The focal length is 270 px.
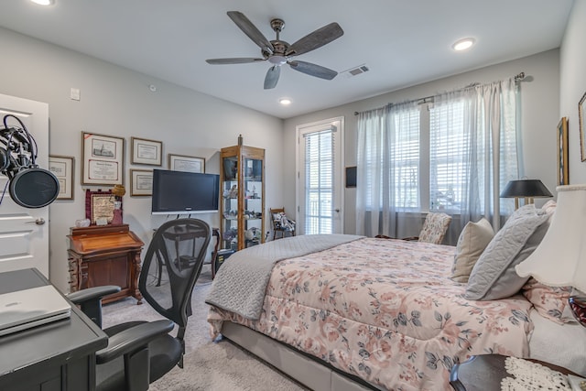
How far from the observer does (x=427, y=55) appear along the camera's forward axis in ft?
10.2

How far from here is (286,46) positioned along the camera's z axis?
2477 millimetres

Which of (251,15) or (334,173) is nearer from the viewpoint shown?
(251,15)

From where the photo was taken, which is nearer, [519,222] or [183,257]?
[519,222]

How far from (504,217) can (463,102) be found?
151 centimetres

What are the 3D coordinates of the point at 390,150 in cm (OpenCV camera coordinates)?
(146, -67, 407)

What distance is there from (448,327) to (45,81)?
4107 mm

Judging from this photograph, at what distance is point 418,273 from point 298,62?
6.94 feet

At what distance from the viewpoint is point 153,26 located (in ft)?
8.48

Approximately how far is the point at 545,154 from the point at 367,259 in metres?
2.55

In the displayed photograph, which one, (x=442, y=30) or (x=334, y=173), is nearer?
(x=442, y=30)

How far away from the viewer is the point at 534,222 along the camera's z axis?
3.88 feet

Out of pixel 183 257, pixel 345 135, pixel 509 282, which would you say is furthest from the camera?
pixel 345 135

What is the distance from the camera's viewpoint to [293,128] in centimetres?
550

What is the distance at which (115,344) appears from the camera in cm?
94

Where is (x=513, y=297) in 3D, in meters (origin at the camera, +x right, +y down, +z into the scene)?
(1.03, 0.48, 1.27)

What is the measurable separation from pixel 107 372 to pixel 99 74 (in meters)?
3.39

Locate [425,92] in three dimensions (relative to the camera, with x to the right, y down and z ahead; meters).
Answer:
(1.86, -1.46, 3.82)

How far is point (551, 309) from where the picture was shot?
1104 millimetres

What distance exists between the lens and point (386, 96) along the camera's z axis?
13.8ft

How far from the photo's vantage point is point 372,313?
1.40 m

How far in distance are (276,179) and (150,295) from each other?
3989 mm

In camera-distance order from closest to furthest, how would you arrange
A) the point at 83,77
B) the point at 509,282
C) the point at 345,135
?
1. the point at 509,282
2. the point at 83,77
3. the point at 345,135
